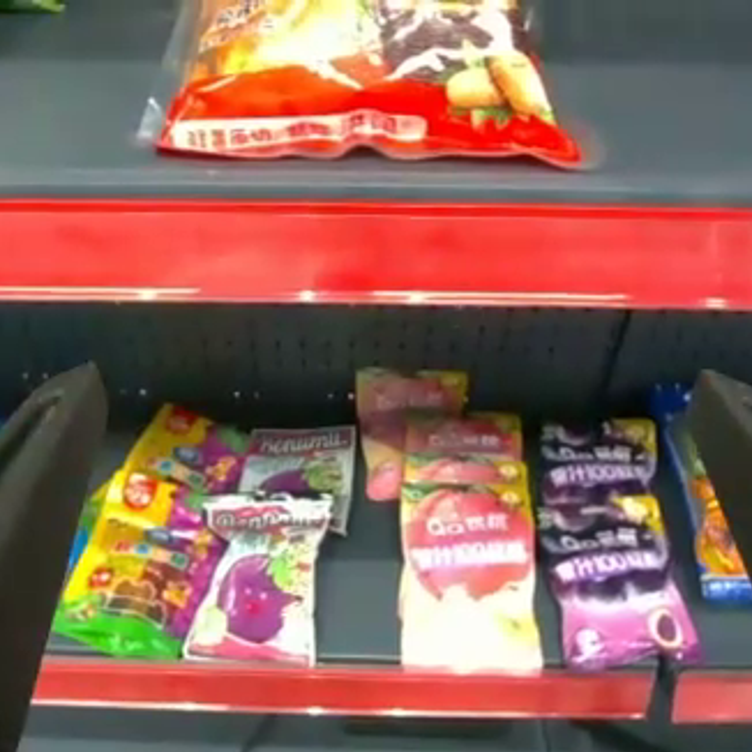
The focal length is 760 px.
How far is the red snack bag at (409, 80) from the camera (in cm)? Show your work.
Real span ≈ 15.5 cm
Endpoints: (178, 74), (544, 84)
Apparent span = √((544 − 178)² + (84 − 74)²) = 366 px
Depth = focal length × real span ÷ apparent span = 760 × 15.5 ÷ 366 = 32.2 cm
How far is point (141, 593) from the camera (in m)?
0.624
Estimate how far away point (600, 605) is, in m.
0.621
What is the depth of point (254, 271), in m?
0.309
